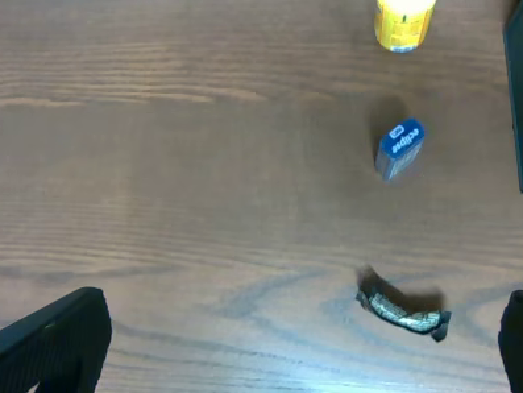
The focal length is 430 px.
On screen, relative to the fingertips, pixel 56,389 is lower.
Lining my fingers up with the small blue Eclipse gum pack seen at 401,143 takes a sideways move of 84 mm right.
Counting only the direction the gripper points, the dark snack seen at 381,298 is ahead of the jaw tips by 209 mm.
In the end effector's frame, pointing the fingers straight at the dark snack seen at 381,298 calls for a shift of 70 mm right and 197 mm down.
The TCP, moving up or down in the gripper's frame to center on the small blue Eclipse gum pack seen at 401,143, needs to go 72 mm down.
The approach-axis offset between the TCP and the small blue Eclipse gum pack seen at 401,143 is 258 mm.
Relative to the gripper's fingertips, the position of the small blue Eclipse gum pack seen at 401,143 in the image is higher.
